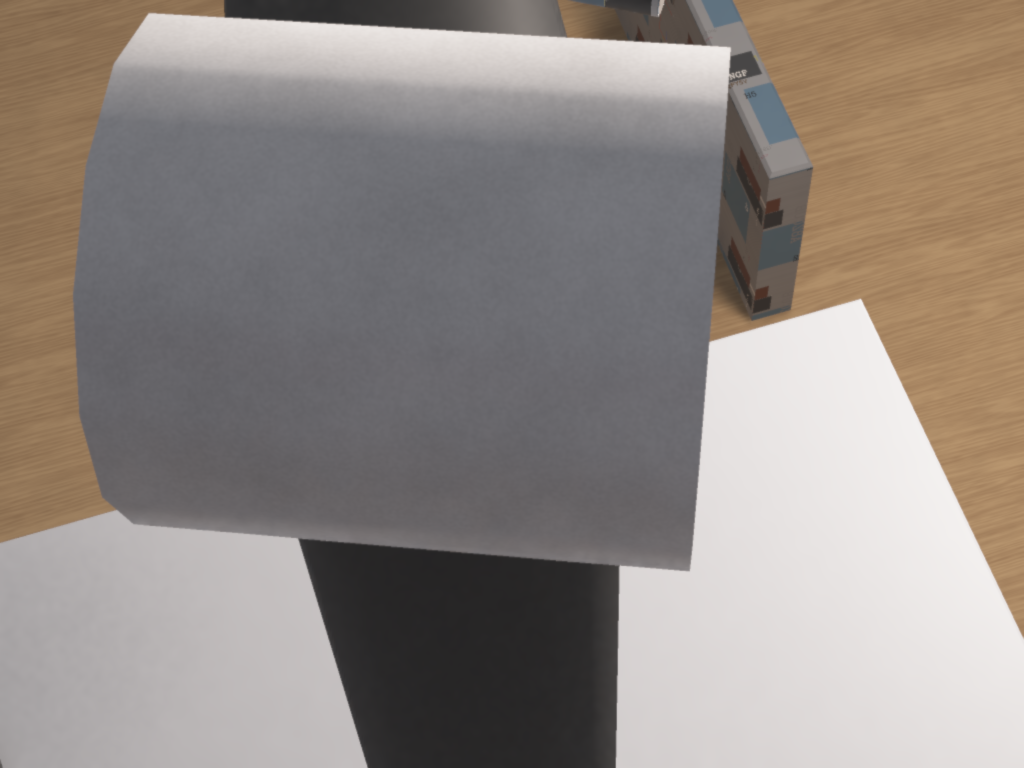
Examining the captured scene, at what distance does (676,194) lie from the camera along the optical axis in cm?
29.1

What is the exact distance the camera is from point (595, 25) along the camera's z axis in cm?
235.2

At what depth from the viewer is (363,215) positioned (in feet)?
0.96

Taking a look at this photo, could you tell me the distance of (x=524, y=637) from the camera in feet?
1.27

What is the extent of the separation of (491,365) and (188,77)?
0.228ft

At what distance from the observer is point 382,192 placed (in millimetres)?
294

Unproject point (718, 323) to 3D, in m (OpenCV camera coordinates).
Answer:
(0.233, -0.068, 2.122)

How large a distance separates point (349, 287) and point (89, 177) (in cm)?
4.5

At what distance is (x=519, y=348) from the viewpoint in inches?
11.49

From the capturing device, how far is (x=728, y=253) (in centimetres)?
213.5

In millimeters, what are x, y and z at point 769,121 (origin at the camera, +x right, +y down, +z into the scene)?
(262, -267, 1920)

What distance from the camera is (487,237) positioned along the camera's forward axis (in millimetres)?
292

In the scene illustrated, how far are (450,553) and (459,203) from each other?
0.08m

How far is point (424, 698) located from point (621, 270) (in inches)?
6.14

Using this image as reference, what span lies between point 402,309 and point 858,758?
66.4 cm

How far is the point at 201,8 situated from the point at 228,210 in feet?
7.13

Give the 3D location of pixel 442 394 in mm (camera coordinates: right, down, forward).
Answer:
(-11, 2, 296)

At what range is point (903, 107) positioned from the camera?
7.435 ft
